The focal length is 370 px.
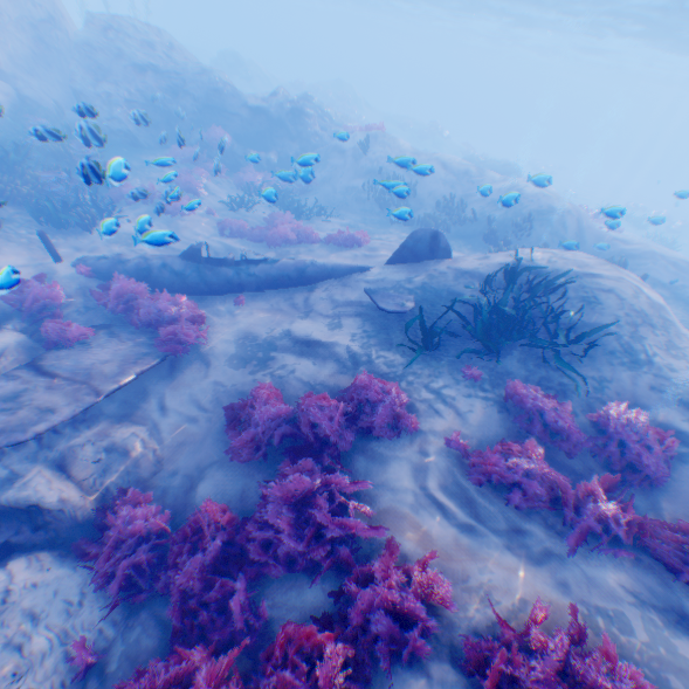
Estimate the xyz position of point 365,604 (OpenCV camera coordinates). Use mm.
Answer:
(236, 2906, 4219)

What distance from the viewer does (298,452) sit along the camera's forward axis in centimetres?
620

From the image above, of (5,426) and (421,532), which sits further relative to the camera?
(5,426)

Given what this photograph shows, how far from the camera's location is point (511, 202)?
9.19 metres

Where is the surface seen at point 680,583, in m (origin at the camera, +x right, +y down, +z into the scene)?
(4.27, 3.03, 4.76)

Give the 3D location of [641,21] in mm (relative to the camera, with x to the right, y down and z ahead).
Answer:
(22270, -24229, 27680)

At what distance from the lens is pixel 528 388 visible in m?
6.44

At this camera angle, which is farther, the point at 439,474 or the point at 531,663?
the point at 439,474

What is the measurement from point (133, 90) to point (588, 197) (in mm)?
40521

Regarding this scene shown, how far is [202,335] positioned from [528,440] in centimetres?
692

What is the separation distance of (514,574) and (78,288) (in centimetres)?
1124

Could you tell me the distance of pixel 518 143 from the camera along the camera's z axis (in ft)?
245

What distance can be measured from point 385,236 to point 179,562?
41.8 ft

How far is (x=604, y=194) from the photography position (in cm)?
4135

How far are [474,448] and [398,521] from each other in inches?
69.1

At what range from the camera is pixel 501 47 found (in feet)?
193

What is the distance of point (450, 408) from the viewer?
6676mm

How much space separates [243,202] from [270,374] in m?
11.2

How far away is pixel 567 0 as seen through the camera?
27061mm

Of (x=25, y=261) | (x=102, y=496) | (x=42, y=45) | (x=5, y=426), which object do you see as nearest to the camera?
(x=5, y=426)

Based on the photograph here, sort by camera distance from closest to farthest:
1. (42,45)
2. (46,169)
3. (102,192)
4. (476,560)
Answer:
1. (476,560)
2. (46,169)
3. (102,192)
4. (42,45)

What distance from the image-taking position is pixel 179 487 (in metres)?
6.34
